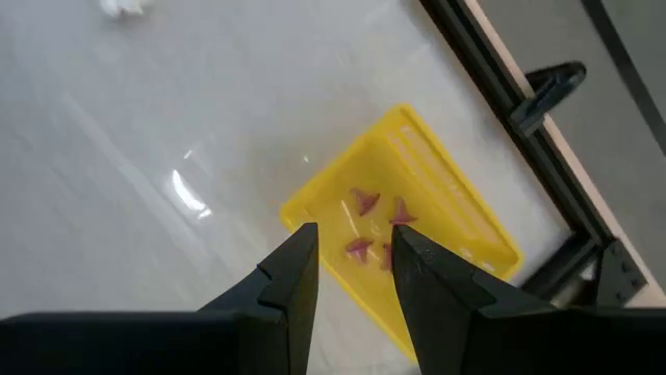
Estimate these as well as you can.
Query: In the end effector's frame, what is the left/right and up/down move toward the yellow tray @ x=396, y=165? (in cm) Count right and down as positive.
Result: (4.4, 2.5)
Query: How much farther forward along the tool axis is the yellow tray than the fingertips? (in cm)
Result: 17.0
